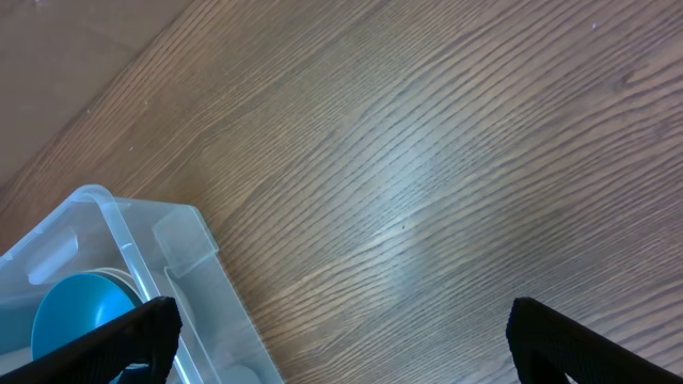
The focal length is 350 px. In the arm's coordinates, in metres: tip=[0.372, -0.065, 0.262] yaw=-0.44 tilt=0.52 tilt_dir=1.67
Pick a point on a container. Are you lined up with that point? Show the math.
Container: pixel (79, 233)
Spot straight below the gripper: (414, 228)
Offset right in the picture ≈ -0.333 m
Offset up in the picture ≈ -0.008 m
Picture right, in the arm's axes = (cos(yaw), sin(yaw)) = (cos(-0.44), sin(-0.44)) = (0.905, -0.426)
Picture up, in the arm's axes = (-sin(yaw), cos(yaw)) = (0.426, 0.905)
Move = offset right × picture right + offset up × picture up = -0.333 × (0.905, -0.426) + (-0.008) × (0.426, 0.905) = (-0.305, 0.135) m
Goal = tip + move = (0.372, -0.065) + (-0.305, 0.135) = (0.067, 0.070) m
Distance to move = √((-0.305)² + 0.135²) = 0.334 m
Lined up (within 0.02 m)? 0.334 ≥ 0.02, so no
